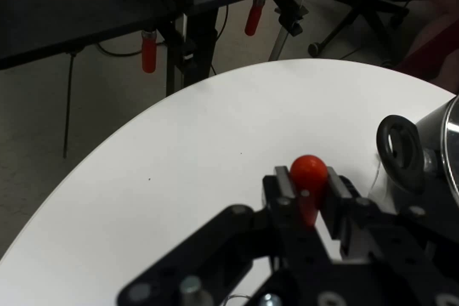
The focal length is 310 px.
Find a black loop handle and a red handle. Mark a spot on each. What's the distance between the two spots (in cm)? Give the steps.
Black loop handle: pixel (411, 180), depth ≈ 28.9 cm
Red handle: pixel (309, 169), depth ≈ 15.6 cm
Gap across the image ≈ 12.3 cm
Depth gap = 28.9 − 15.6 = 13.3 cm
Distance = √(gap across the image² + depth gap²) = √(12.3² + 13.3²) = 18.1 cm
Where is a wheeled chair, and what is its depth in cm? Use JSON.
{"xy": [376, 27], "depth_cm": 158.9}
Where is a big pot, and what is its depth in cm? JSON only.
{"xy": [443, 191], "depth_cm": 31.4}
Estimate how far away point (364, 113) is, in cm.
45.8
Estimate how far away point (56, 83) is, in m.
1.15
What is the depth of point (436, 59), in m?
0.91
